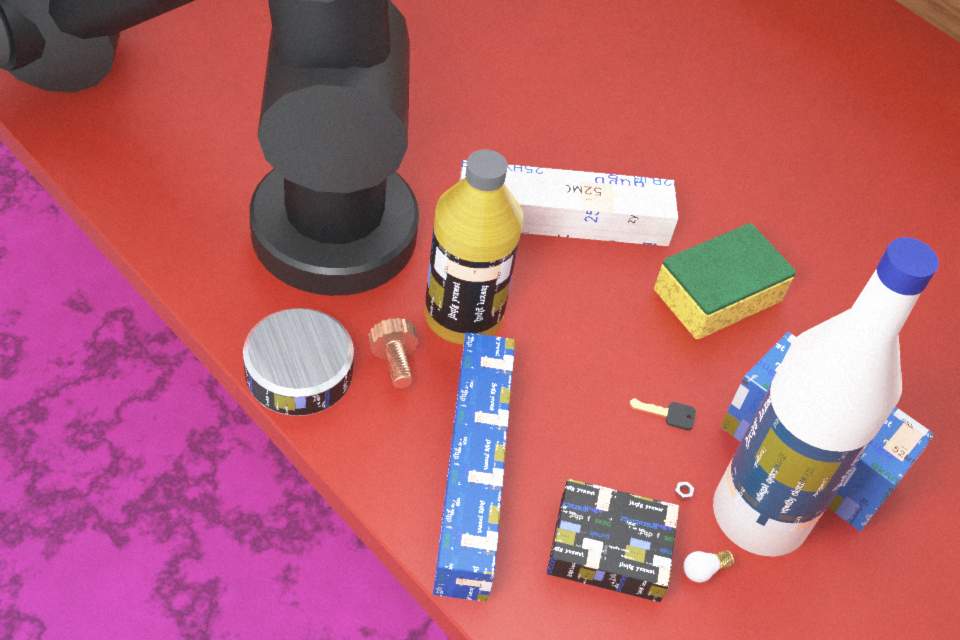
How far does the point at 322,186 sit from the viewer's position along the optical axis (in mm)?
927

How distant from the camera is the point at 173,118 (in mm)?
1125

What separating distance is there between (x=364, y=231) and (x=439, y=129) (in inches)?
7.54

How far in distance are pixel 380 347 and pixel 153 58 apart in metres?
0.418

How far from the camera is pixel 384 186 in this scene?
39.48 inches

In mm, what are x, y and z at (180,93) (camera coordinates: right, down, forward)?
(-284, -215, 1147)

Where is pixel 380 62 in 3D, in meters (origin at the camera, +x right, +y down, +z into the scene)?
(-0.072, -0.187, 0.881)

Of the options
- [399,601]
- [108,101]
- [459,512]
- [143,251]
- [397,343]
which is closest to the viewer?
[459,512]

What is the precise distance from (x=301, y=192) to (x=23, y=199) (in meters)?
1.184

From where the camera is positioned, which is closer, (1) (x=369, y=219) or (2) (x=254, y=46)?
(1) (x=369, y=219)

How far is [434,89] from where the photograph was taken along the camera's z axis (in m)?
1.188

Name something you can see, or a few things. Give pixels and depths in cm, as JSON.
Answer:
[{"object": "can", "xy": [298, 361], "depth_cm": 92.9}, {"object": "nut", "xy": [686, 488], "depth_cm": 93.5}]

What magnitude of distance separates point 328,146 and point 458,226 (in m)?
0.113

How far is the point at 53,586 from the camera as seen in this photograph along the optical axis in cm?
158.2

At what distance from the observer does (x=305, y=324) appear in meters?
0.952

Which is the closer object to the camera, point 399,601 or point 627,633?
point 627,633

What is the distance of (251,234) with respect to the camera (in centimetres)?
102.9

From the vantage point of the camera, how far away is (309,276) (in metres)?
0.995
